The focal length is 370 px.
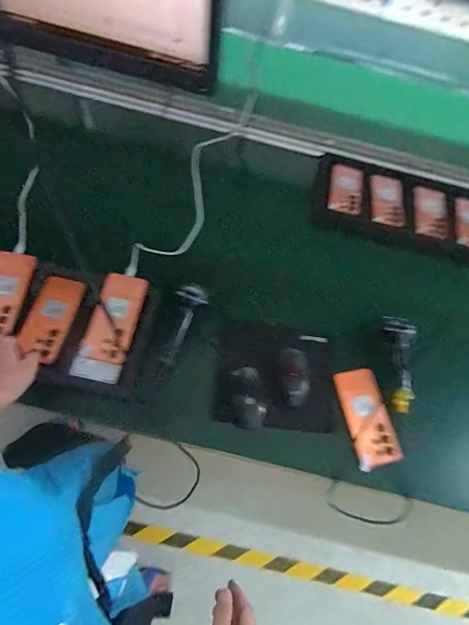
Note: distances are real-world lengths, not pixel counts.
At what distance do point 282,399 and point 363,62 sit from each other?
1165 millimetres

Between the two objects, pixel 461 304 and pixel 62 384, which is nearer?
pixel 62 384

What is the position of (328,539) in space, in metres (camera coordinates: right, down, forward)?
(0.296, 0.704, 1.241)

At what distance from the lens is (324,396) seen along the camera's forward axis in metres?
0.732

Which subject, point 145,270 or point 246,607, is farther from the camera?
point 145,270

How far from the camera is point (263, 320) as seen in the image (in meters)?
0.757

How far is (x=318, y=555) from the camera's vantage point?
4.098 ft

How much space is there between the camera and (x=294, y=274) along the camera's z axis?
0.804 metres

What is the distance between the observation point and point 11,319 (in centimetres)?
70.3

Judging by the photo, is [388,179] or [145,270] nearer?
[145,270]

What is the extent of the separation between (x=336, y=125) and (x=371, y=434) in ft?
2.637

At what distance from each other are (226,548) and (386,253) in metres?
1.021

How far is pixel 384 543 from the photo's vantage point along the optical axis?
4.008 ft

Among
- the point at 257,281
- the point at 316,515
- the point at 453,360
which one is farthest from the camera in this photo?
the point at 316,515

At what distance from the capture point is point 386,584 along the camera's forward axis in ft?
4.095

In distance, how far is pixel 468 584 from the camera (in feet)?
4.075

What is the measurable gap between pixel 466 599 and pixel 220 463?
0.870 meters

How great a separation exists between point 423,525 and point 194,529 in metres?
0.705

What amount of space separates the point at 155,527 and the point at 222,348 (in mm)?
804

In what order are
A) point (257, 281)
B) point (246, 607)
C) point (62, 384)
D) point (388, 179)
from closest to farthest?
point (246, 607) → point (62, 384) → point (257, 281) → point (388, 179)

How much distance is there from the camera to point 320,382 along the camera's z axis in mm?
739

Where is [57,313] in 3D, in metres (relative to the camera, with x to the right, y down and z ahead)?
(-0.337, -0.002, 0.716)

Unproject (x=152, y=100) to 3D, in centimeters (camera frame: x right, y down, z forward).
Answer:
(-22.4, -58.9, 97.5)
